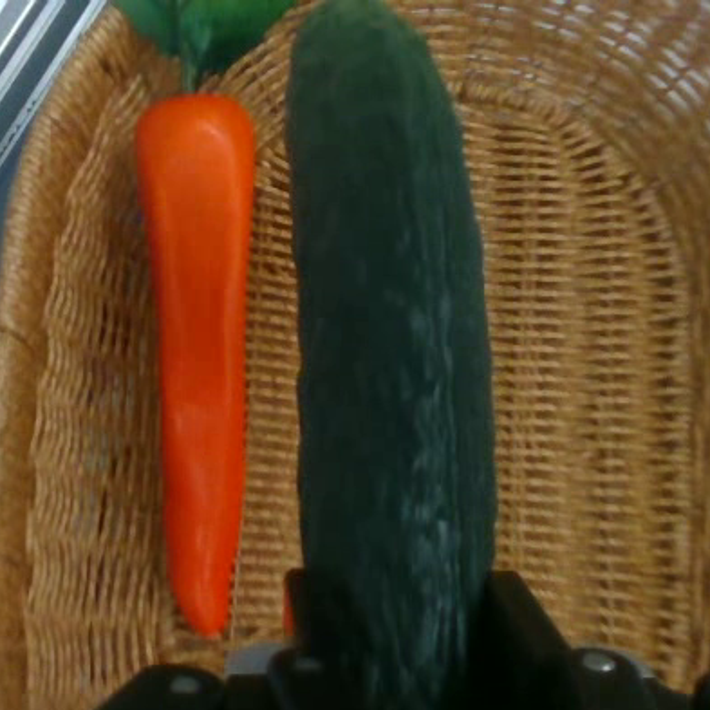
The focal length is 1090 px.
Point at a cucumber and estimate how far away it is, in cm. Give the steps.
Position in the image: (396, 362)
Opposite edges: (300, 401), (489, 395)
Span in the image = √((489 - 300)² + (401 - 395)²) = 189 px
True span ≈ 2.9 cm
Distance = focal length × true span / span in the image = 1090 × 2.9 / 189 = 16.7 cm
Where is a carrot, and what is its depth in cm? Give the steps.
Position in the image: (197, 326)
Opposite edges: (196, 94), (196, 633)
Span in the image = 633 - 94 = 539 px
True span ≈ 17.1 cm
Distance = focal length × true span / span in the image = 1090 × 17.1 / 539 = 34.6 cm
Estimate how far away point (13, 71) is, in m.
0.475
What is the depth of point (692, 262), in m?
0.370
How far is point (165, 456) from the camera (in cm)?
35.1
